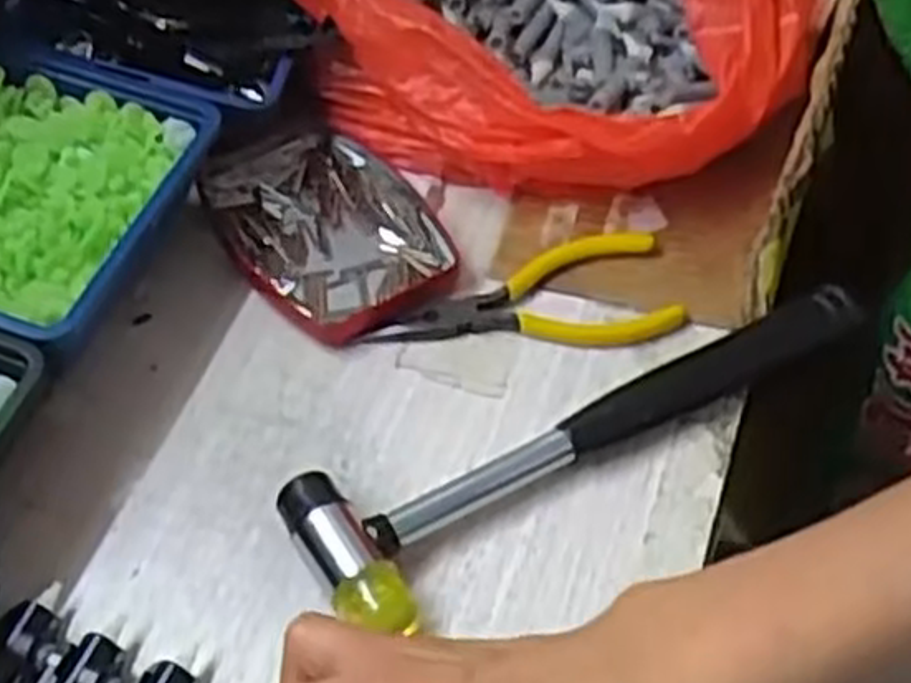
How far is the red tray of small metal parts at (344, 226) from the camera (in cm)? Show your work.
Edges: (245, 146), (354, 341)
Actual size ≈ 9.8 cm
Apparent size = √((354 − 245)² + (341 − 146)²) = 223 px
Focal length ≈ 1150 px
Depth = focal length × actual size / apparent size = 1150 × 9.8 / 223 = 50.5 cm
